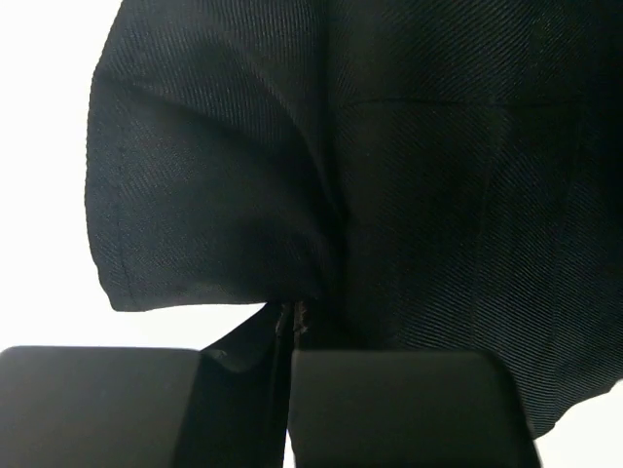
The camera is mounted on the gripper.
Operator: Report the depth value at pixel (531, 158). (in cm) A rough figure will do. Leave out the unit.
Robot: 11
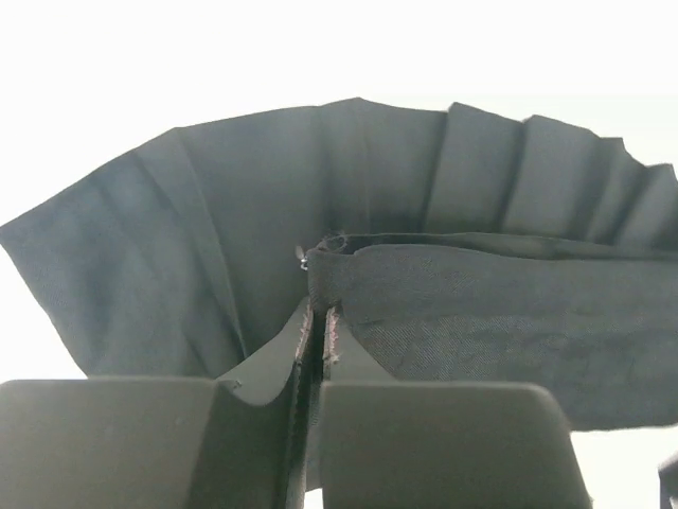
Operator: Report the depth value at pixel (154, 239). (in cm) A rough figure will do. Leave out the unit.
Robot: 20
